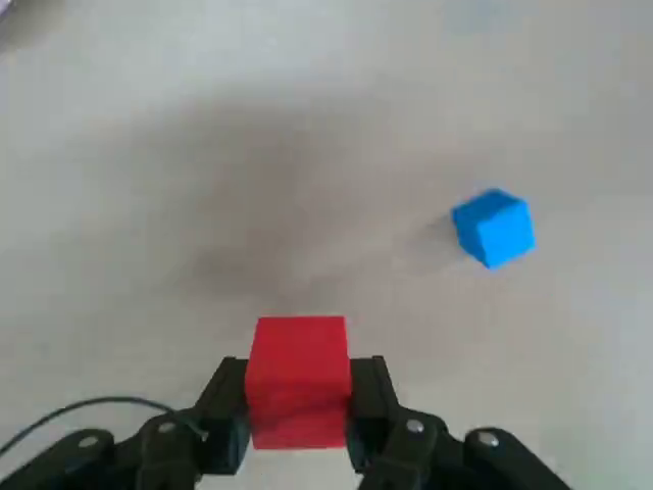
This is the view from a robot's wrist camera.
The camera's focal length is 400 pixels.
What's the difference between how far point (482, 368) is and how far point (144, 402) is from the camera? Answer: 0.057 m.
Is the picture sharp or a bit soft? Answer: A bit soft and blurry.
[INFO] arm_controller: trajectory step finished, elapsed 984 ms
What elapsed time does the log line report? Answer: The log line reports an elapsed time of 984 ms.
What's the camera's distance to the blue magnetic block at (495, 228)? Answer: 0.245 m.
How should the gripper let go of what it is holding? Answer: Lower it until it rests on the surface, then open the jaws slowly so it doesn't drop or tip.
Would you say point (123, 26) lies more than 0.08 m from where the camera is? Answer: Yep.
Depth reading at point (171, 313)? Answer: 0.261 m.
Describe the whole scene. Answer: A black gripper at the bottom of the view holds a red block between its jaws. A blue cube sits by itself on a pale, plain surface to the upper right. A thin dark cable curves in from the left.
